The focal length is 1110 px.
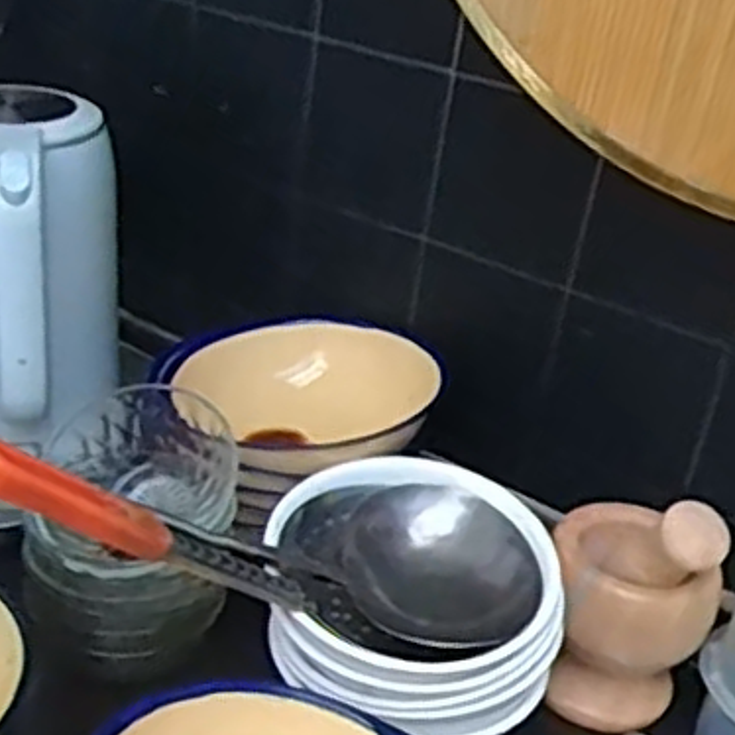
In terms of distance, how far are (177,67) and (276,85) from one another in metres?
0.08

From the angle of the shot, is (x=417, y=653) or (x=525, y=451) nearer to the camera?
(x=417, y=653)

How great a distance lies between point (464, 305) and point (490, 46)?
0.877 feet

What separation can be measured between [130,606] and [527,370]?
31.5 centimetres

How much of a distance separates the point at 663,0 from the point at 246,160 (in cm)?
42.7

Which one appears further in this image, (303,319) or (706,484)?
(303,319)

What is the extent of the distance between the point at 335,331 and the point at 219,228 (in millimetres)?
167

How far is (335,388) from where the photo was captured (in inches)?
30.29

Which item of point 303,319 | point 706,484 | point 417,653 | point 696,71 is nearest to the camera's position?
point 696,71

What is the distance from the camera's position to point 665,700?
0.70 metres

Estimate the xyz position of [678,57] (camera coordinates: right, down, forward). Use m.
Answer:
(0.135, -0.135, 0.505)

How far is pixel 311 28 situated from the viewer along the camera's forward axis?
2.535 ft

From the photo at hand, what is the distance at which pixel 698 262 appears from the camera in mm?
678

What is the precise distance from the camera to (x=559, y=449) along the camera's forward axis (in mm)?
769

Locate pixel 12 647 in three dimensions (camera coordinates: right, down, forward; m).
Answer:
(-0.196, 0.155, 0.594)

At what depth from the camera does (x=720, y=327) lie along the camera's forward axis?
687mm

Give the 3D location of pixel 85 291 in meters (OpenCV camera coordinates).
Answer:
(-0.197, -0.052, 0.766)

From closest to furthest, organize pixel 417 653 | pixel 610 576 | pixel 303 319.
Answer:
pixel 417 653 → pixel 610 576 → pixel 303 319

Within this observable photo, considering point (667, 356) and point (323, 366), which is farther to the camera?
point (323, 366)

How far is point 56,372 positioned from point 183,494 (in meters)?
0.14

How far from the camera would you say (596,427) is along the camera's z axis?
756 mm

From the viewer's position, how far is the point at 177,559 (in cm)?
51.3

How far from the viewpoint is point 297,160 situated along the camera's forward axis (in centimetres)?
84.3
